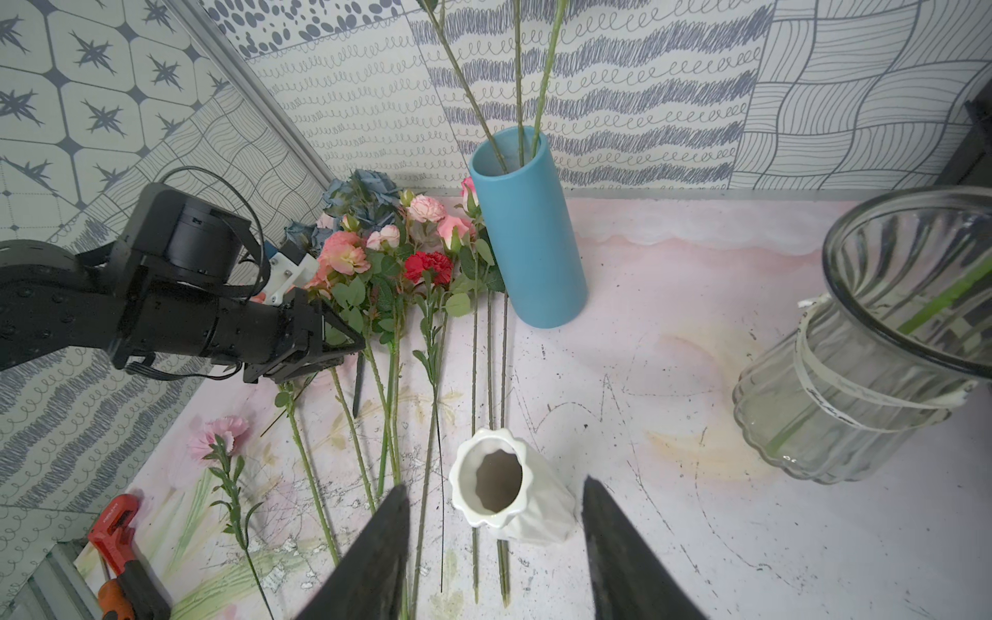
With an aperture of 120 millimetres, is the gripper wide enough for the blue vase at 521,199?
Yep.
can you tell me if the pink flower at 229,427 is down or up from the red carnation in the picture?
Down.
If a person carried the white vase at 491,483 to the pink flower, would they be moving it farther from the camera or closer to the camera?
Farther.
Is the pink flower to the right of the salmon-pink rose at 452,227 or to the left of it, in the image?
Left.
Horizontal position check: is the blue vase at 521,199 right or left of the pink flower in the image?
Right.
